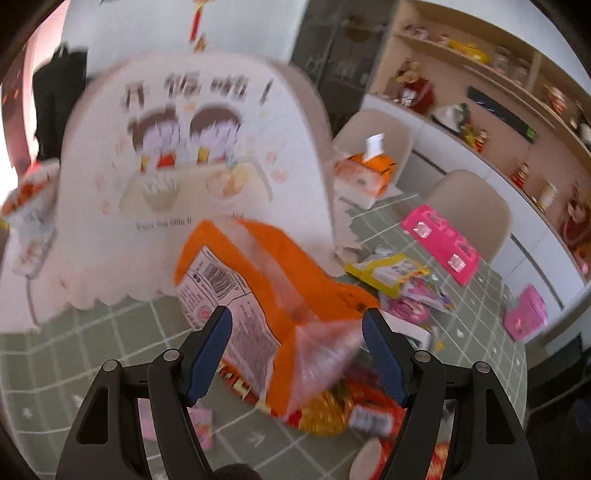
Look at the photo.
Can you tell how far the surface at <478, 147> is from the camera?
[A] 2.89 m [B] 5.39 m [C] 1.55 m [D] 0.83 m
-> D
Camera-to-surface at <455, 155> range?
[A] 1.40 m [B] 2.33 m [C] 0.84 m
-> C
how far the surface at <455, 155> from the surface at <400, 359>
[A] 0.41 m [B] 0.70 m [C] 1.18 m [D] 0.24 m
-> C
